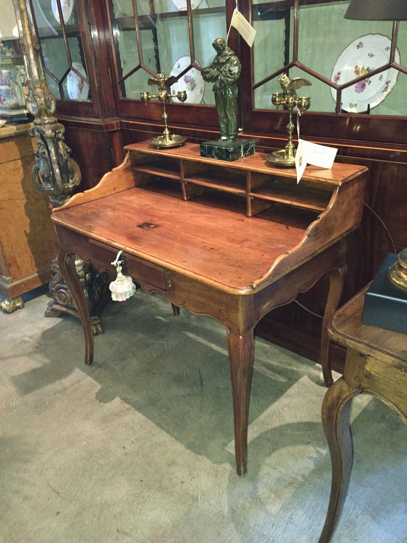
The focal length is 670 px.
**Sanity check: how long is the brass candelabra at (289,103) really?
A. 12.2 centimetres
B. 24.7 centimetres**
B

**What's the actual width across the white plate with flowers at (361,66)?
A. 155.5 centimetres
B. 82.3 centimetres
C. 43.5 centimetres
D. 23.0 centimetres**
D

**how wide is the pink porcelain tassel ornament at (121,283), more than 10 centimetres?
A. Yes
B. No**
B

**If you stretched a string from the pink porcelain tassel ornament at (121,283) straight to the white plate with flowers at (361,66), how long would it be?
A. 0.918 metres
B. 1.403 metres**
A

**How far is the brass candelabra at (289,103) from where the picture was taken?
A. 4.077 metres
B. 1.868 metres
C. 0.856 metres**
B

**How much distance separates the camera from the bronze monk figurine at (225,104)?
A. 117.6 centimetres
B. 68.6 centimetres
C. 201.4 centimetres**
C

